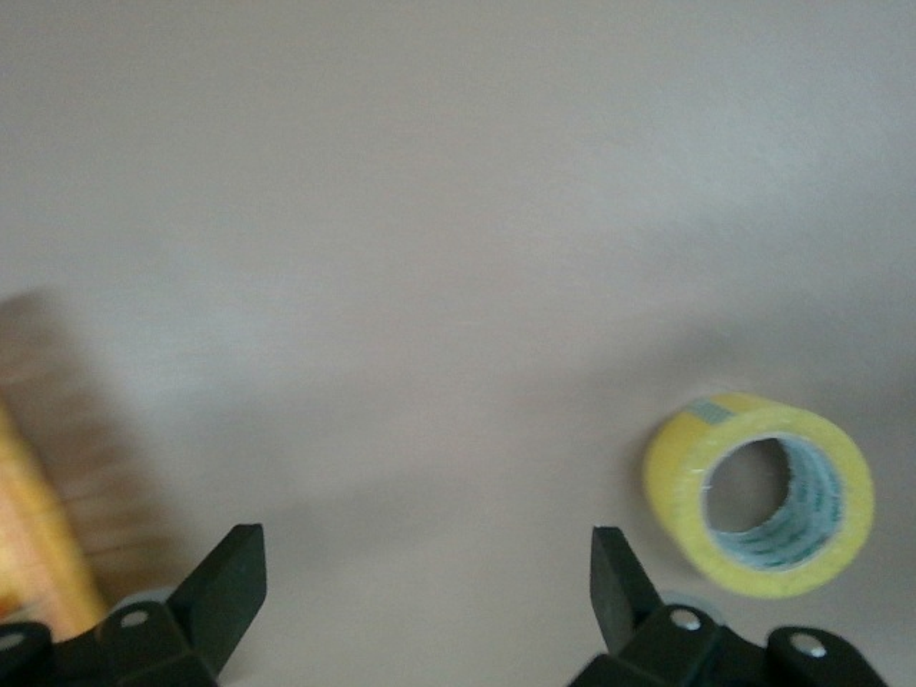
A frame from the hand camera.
(1) How wide do my fingers need to spread to hold the tape at (816, 533), in m?
Solution: 0.11 m.
(2) depth from camera for the tape at (816, 533)
(in m)
Solution: 0.31 m.
